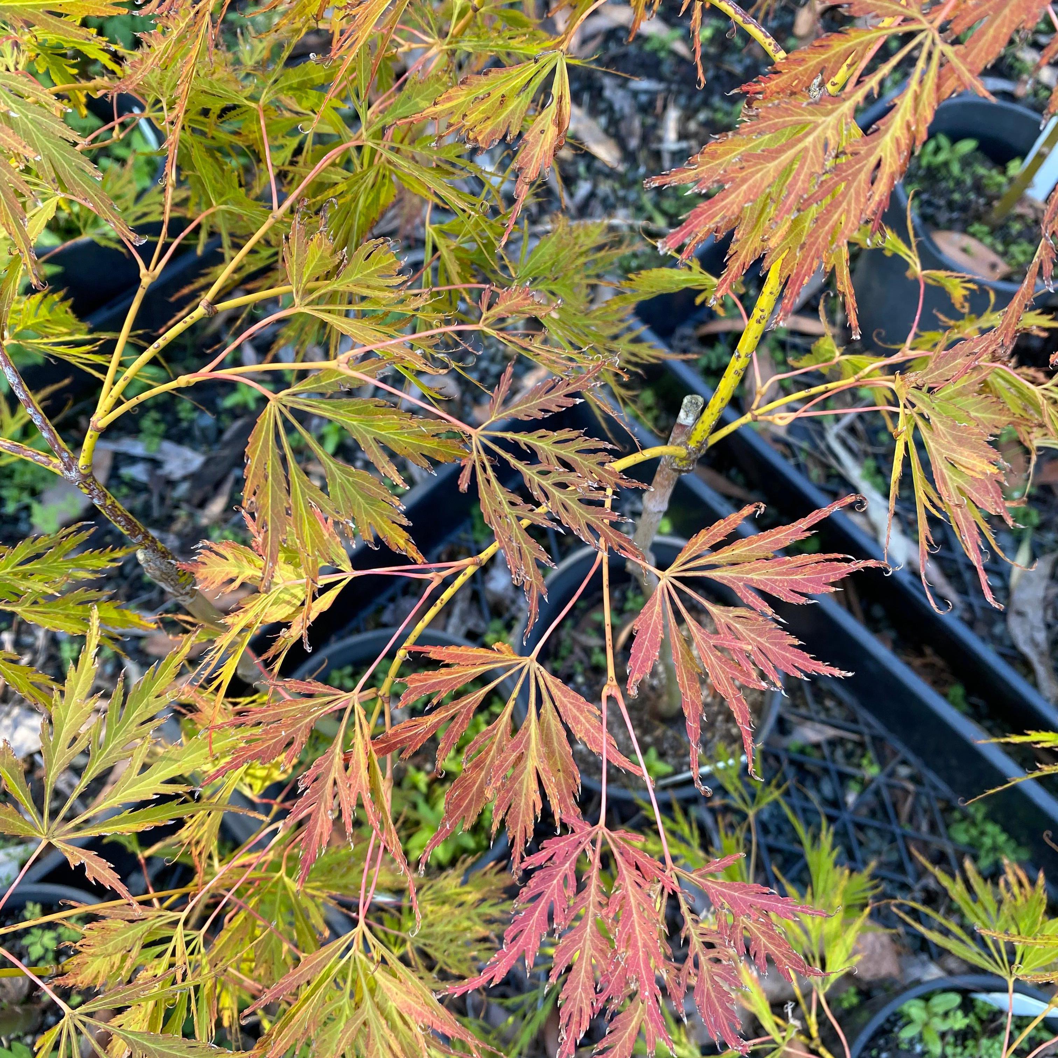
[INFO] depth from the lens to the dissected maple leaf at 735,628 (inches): 14.0
